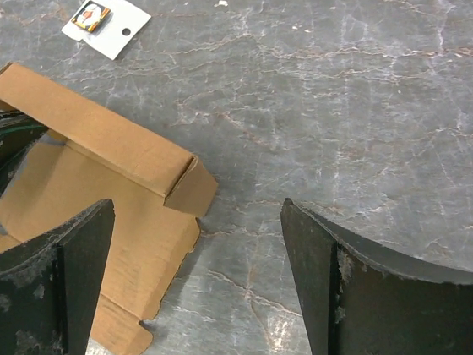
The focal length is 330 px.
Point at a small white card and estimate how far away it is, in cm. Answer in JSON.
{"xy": [127, 19], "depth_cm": 28.0}
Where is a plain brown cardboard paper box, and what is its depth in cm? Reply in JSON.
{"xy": [160, 188], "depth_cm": 15.5}
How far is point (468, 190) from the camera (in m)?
0.216
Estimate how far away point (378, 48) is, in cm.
24.9
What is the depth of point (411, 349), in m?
0.063
